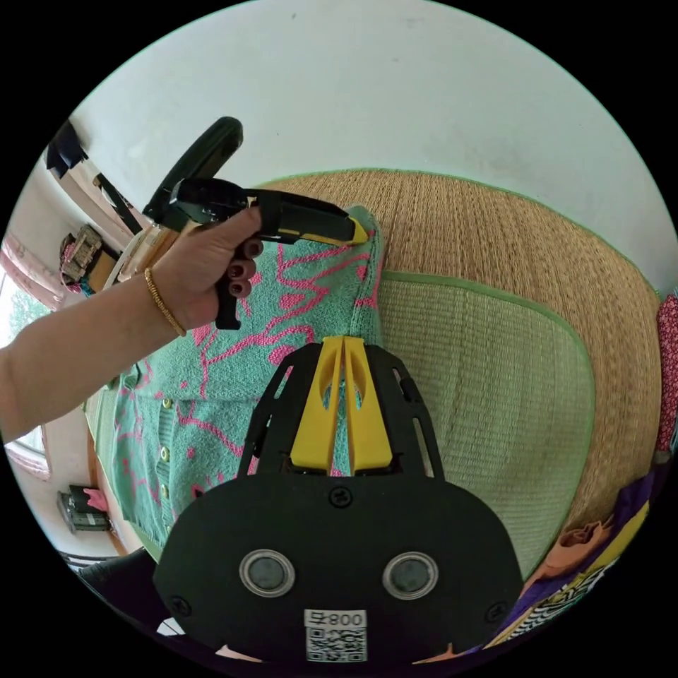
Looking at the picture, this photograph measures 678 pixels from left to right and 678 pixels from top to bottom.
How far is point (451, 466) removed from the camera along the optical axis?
145 millimetres

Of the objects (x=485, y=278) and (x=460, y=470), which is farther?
(x=485, y=278)

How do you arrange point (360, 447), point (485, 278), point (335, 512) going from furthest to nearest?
point (485, 278) → point (360, 447) → point (335, 512)

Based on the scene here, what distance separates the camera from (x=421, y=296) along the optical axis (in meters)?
0.21

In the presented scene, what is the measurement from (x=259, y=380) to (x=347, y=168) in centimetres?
45.5

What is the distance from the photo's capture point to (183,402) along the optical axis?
21.8 cm

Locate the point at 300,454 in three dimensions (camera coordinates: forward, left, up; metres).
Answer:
(0.061, 0.014, -0.037)

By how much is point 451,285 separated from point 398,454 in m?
0.20

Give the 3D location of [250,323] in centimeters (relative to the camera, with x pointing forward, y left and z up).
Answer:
(22.8, 11.3, 2.7)

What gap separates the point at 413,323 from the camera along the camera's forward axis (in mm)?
199

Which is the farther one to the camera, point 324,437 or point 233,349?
point 233,349

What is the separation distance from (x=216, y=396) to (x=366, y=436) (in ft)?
0.70

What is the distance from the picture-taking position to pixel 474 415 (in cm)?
15.4

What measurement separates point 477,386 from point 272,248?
30.3 cm

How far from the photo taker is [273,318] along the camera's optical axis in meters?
0.22

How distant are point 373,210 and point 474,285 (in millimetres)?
191

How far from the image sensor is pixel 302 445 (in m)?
0.06

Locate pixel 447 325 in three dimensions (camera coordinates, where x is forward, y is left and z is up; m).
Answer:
(0.188, -0.108, 0.021)

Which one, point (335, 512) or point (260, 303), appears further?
point (260, 303)

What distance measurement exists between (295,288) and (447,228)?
226 mm

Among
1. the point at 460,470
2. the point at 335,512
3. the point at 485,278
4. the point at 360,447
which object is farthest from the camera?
the point at 485,278

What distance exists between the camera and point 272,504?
4.1 cm

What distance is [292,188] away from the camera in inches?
13.74
